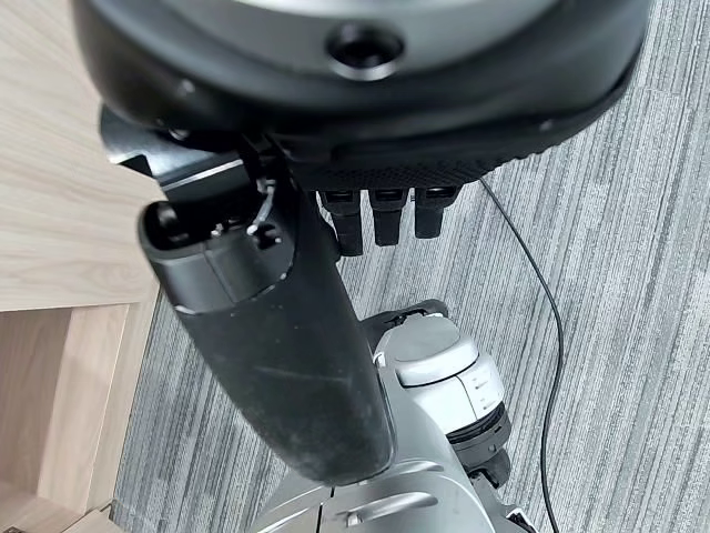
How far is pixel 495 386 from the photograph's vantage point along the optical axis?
29.2 centimetres

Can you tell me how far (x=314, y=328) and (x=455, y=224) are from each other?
0.548m

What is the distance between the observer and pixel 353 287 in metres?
0.603

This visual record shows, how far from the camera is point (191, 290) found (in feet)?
0.199

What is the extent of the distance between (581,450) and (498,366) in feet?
0.613

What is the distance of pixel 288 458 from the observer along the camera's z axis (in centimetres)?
10.9

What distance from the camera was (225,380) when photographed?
80 millimetres

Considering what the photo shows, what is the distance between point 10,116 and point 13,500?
643mm

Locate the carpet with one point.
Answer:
[621, 279]

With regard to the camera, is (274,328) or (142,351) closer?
(274,328)

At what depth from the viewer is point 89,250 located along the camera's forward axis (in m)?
0.464

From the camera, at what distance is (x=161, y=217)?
0.066 m

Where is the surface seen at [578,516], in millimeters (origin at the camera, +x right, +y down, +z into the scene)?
(372, 398, 554)

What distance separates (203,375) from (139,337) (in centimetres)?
13.4

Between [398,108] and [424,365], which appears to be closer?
[398,108]

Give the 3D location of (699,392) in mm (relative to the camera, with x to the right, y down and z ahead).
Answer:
(553, 185, 529)

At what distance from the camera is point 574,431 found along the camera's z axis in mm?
556
